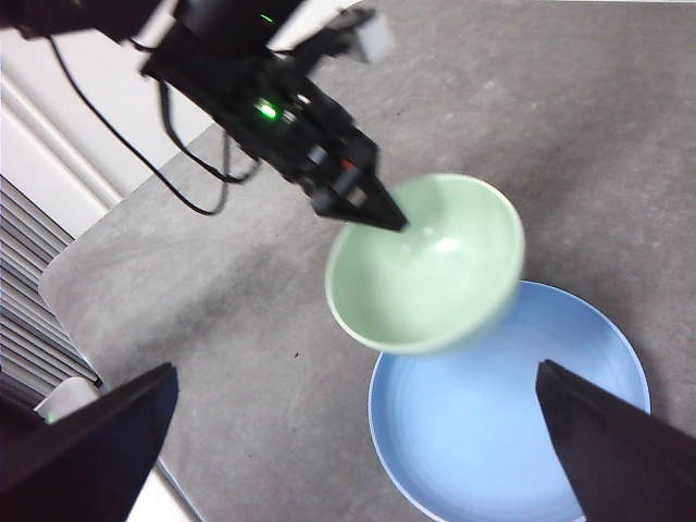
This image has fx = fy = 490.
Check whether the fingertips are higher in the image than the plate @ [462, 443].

Yes.

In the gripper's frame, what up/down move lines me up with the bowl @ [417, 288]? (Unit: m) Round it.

Shift 0.09 m down.

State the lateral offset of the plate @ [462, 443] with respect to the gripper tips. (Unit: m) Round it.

For the plate @ [462, 443]: 0.08 m right.

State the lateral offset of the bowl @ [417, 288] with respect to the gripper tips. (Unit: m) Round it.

For the bowl @ [417, 288]: 0.05 m right.

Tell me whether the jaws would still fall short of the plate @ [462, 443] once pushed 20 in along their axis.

No

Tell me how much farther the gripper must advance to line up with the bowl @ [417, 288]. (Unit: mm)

That'd be 254 mm.

